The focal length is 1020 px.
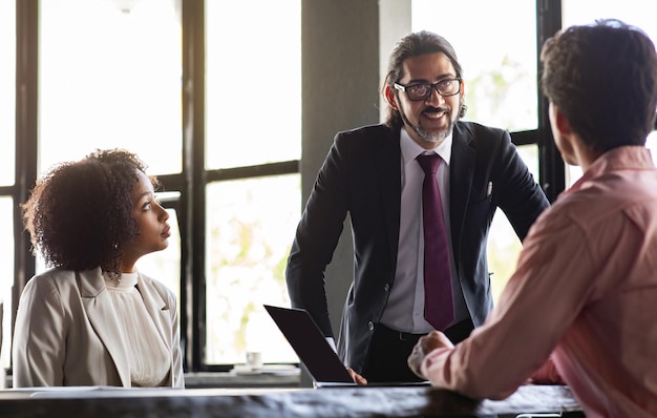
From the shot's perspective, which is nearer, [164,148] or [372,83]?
[372,83]

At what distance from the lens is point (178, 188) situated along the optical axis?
604 cm

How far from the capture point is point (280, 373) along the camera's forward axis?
541 cm

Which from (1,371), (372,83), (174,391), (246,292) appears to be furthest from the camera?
(246,292)

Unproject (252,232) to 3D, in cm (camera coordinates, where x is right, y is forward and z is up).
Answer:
(-43, 582, -13)

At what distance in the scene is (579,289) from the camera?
1.44 meters

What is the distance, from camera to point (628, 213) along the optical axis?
4.87 feet

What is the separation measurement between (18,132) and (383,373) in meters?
4.21

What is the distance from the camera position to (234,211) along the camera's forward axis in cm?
591

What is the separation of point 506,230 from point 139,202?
1.98 metres

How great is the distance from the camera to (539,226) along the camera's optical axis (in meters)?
1.48

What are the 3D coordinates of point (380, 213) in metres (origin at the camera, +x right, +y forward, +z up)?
(0.16, 3.05, -0.01)

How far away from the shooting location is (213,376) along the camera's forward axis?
222 inches

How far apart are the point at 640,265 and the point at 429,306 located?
1394 millimetres

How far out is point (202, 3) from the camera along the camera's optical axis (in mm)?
6086

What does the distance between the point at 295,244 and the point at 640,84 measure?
1.71 meters

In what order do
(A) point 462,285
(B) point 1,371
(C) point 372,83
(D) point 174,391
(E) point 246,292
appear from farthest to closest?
(E) point 246,292 → (C) point 372,83 → (B) point 1,371 → (A) point 462,285 → (D) point 174,391

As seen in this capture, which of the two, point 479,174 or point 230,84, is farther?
point 230,84

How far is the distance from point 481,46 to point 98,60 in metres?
2.69

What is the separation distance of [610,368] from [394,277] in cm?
147

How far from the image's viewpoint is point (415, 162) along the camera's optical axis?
3.11 meters

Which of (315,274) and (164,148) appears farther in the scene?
(164,148)

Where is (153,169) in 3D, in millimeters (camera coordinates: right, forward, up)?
(-1055, 6156, 238)
